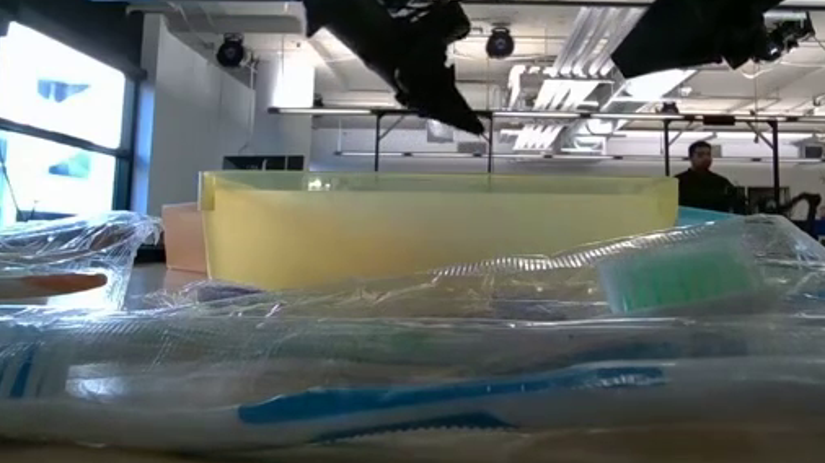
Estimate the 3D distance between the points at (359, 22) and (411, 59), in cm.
10.0
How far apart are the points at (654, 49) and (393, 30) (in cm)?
26.8
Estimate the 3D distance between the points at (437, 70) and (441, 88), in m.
0.026
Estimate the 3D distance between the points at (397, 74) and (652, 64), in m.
0.220
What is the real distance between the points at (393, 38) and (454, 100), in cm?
8.8
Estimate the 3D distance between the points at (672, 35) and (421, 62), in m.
0.212
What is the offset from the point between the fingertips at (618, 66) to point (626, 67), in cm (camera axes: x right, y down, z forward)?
1.0, -0.1, 1.0
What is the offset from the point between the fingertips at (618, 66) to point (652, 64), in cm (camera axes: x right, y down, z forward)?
2.8, -0.1, 0.1
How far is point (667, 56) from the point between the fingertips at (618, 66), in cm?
4.0
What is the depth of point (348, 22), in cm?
54.2
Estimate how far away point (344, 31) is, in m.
0.549
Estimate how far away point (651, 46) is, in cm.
39.8
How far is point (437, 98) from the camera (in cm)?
56.0
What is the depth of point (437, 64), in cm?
53.9
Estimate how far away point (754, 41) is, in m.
0.435
